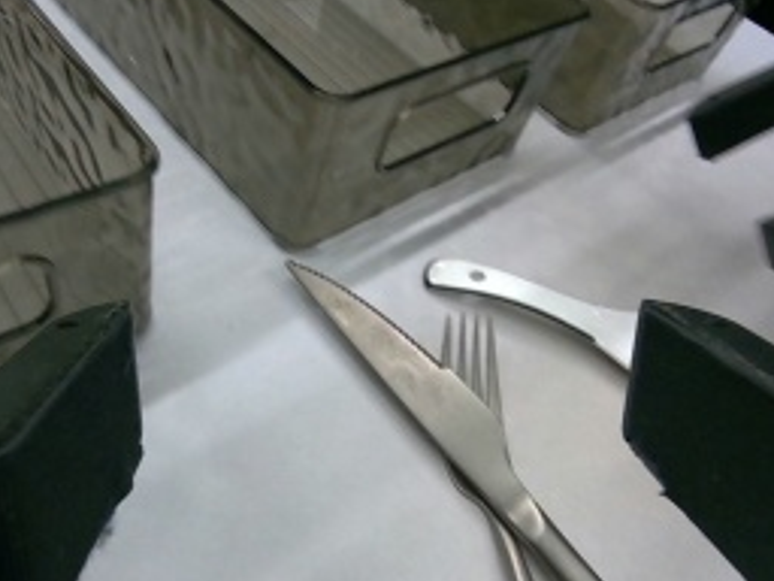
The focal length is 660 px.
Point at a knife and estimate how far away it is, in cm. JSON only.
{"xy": [445, 407], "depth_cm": 22.6}
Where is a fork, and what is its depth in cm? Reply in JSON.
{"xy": [476, 370], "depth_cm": 24.7}
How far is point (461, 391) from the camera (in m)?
0.225
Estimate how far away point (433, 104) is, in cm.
34.0
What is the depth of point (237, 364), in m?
0.229
